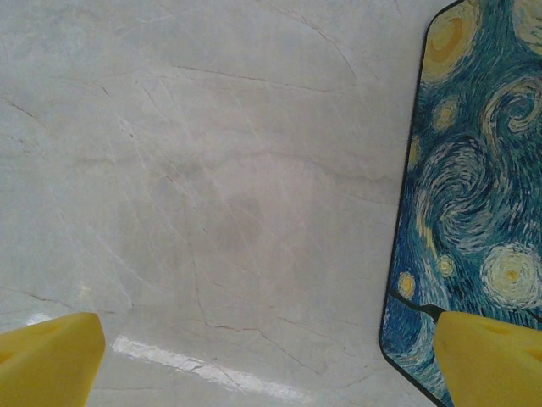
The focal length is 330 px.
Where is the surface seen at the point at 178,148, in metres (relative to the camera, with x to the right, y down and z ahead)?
(-0.053, -0.033, 0.199)

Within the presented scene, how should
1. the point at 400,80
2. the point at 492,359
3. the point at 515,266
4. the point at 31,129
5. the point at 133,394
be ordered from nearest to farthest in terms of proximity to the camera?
1. the point at 492,359
2. the point at 515,266
3. the point at 31,129
4. the point at 133,394
5. the point at 400,80

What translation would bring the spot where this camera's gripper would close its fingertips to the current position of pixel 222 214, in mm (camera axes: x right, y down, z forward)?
(-28, -29, 117)

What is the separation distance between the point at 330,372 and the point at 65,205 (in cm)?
21.0

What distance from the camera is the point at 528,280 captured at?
0.494 ft

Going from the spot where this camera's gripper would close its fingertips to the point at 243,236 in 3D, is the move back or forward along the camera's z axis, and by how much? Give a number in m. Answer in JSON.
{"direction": "forward", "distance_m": 0.122}

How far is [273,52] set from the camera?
20.7 centimetres

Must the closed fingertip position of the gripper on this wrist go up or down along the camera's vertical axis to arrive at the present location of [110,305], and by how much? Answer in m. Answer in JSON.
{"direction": "down", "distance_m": 0.026}

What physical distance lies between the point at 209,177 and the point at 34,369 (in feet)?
0.48

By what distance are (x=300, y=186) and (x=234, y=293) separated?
0.08 meters

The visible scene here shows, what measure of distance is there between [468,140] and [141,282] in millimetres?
209

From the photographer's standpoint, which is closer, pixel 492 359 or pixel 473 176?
pixel 492 359

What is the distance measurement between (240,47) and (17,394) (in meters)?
0.19

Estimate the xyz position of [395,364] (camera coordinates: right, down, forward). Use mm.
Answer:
(90, 111, 229)

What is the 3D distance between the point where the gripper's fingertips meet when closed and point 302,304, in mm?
144

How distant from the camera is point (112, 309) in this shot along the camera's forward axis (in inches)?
7.85

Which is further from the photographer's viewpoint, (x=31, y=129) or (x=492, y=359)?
(x=31, y=129)

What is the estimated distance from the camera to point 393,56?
22.8 cm

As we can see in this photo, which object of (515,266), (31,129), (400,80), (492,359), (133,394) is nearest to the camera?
(492,359)

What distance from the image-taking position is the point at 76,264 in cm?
19.2

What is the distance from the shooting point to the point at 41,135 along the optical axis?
181 millimetres

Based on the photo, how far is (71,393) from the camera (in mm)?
80

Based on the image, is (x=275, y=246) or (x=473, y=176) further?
(x=275, y=246)

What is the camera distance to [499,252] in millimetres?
165

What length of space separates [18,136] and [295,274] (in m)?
0.18

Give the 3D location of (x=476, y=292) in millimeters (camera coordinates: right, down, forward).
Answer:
(112, 46, 175)

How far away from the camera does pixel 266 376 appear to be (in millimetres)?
229
